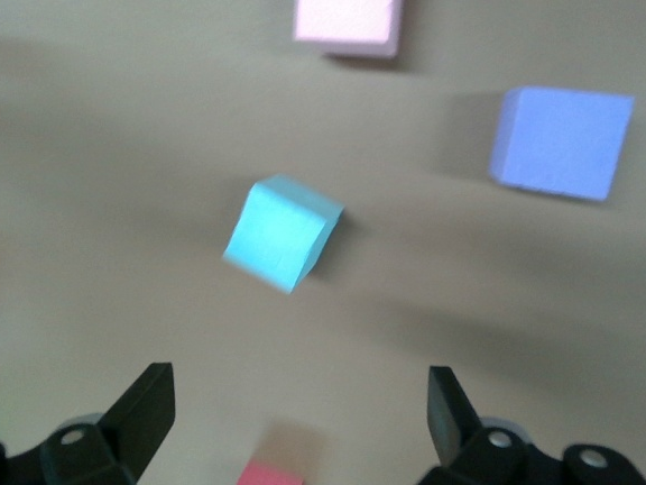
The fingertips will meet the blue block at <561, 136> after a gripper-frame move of 14.6 centimetres to the right, 9.6 centimetres up and 10.1 centimetres forward.
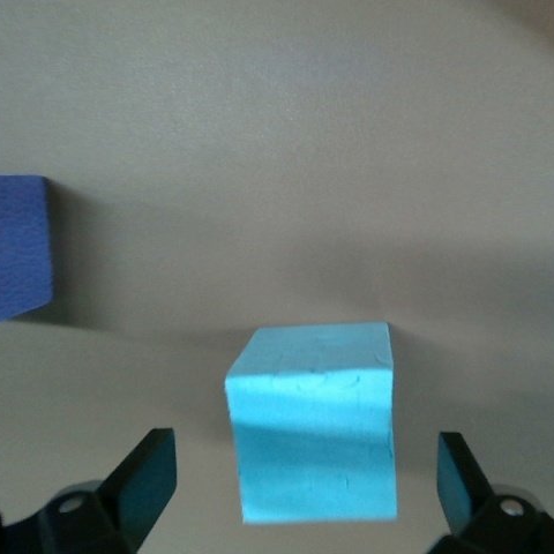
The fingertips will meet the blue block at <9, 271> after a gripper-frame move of 12.8 centimetres to the left, 6.0 centimetres up and 3.1 centimetres forward.
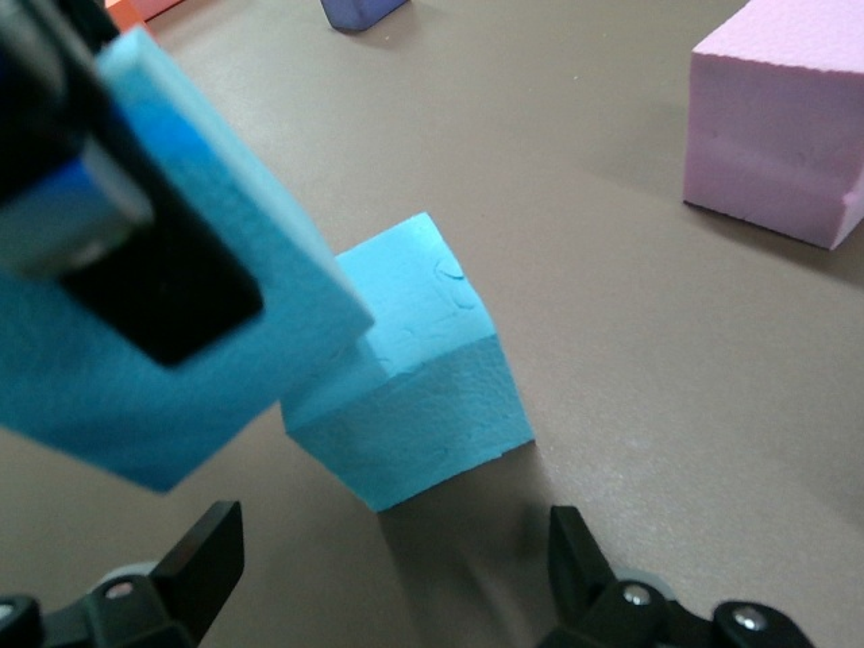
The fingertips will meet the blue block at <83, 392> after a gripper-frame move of 5.9 centimetres to the left, 5.4 centimetres up and 5.5 centimetres back.
